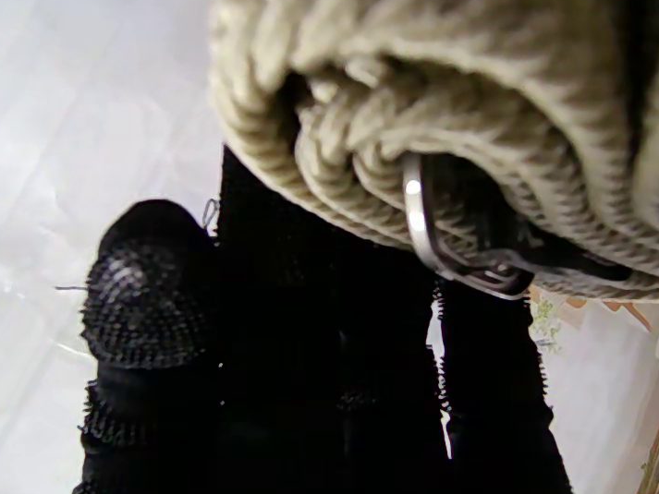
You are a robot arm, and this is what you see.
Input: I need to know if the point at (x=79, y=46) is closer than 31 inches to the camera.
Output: Yes.
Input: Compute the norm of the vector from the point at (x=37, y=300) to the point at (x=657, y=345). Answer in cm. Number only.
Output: 72.5
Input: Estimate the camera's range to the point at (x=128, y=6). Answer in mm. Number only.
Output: 359
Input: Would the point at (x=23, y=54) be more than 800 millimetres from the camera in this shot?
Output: No.
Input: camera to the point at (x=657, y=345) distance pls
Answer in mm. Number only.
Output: 660
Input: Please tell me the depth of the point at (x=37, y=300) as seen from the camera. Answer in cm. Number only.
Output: 37.0
